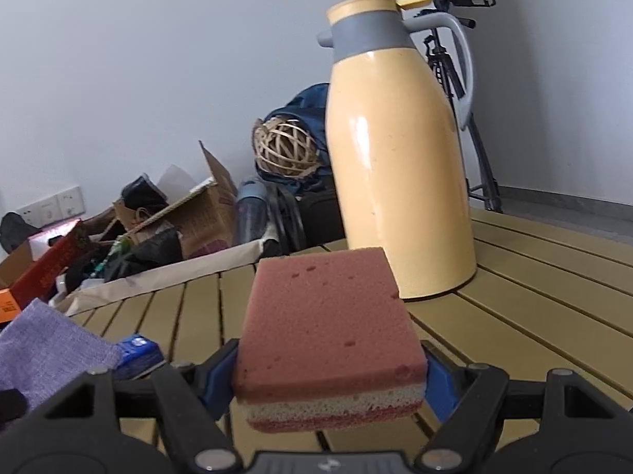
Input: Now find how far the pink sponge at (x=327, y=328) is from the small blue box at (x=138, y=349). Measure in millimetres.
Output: 283 millimetres
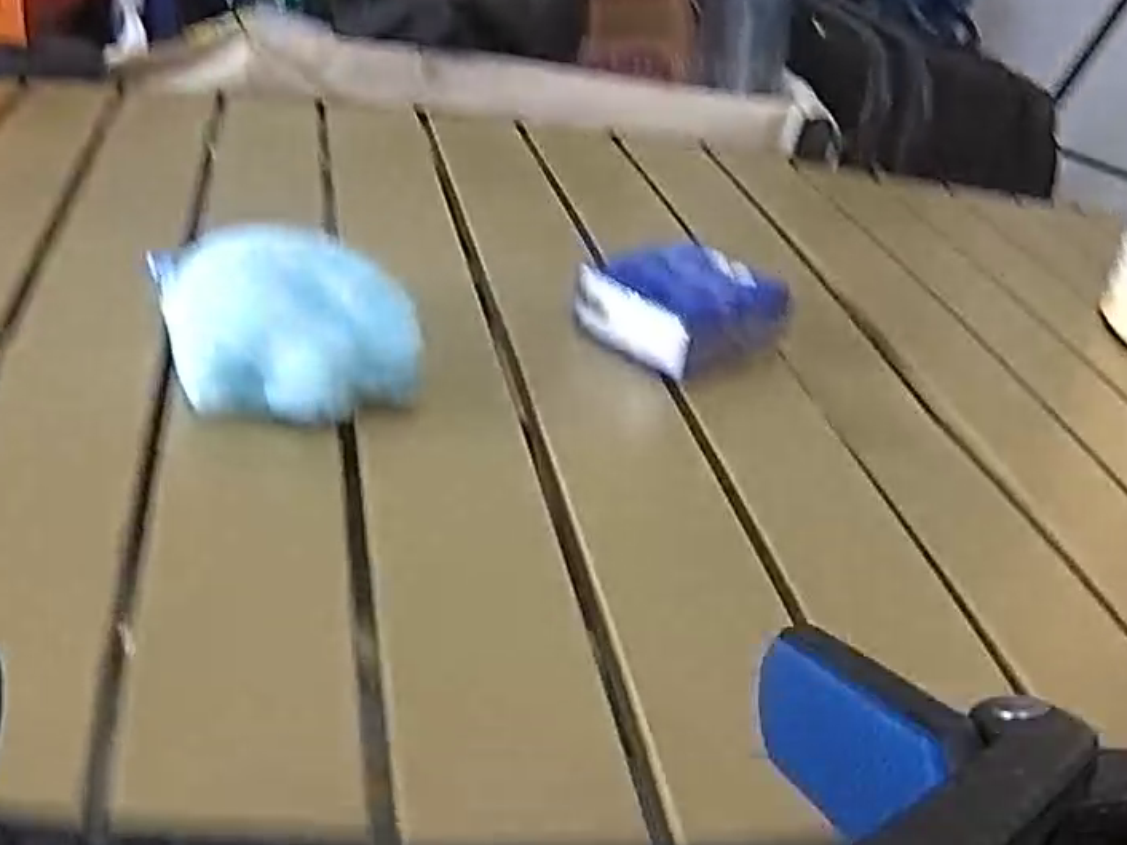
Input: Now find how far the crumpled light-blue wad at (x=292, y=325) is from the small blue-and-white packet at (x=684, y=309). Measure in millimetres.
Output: 148 millimetres
